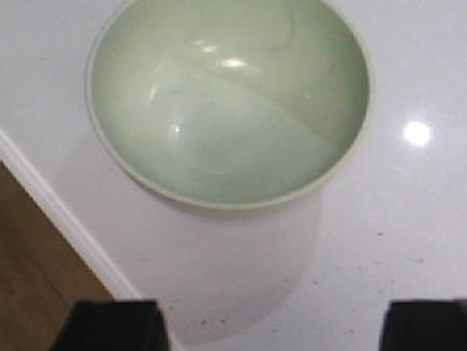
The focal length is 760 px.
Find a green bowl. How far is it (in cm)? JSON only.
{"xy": [232, 85], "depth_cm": 40.2}
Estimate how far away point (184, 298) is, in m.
0.364
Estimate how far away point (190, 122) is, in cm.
39.1
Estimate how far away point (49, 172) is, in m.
0.391
